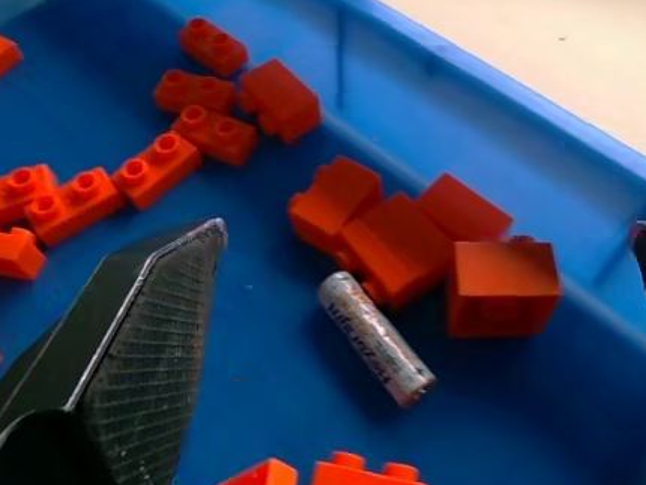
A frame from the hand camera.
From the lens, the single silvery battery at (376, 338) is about 0.177 m away.
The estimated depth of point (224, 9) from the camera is 0.248 m.
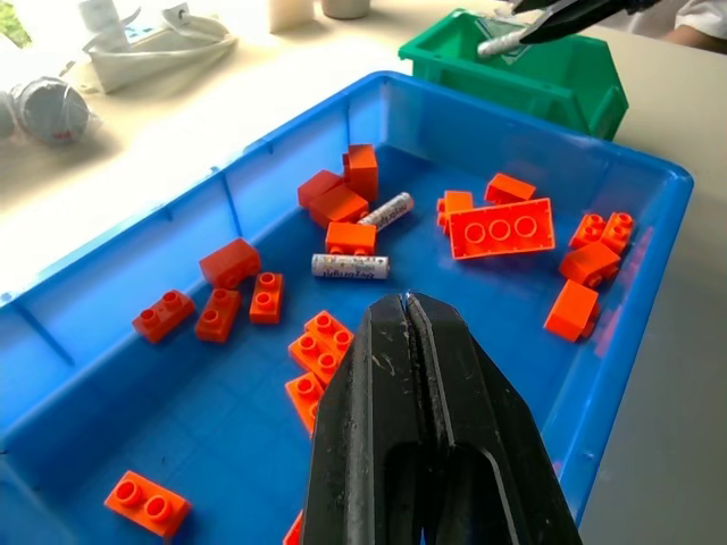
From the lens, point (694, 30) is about 0.737 m away.
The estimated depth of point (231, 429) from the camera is 0.212 m.
